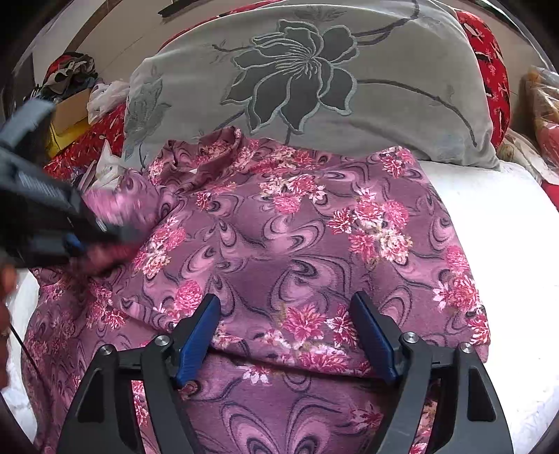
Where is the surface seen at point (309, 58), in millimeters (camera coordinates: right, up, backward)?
(30, 204, -180)

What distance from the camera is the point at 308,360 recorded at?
0.290ft

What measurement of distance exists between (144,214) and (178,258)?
6.5cm

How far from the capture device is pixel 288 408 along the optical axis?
2.91 inches

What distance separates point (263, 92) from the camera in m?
0.207

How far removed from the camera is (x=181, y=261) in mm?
137

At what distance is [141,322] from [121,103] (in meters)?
0.644

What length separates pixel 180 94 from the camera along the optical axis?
22.7 centimetres

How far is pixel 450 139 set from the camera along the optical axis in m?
0.179

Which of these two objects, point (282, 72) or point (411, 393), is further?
point (282, 72)

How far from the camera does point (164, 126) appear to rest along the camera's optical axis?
0.815ft

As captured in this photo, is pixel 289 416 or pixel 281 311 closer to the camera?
pixel 289 416

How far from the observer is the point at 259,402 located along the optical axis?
0.077 m

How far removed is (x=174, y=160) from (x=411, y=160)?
255mm

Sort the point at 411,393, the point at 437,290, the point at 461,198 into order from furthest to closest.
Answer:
1. the point at 461,198
2. the point at 437,290
3. the point at 411,393

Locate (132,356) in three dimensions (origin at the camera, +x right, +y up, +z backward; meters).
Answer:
(-0.059, -0.046, -0.059)

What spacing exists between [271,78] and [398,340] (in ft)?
0.873
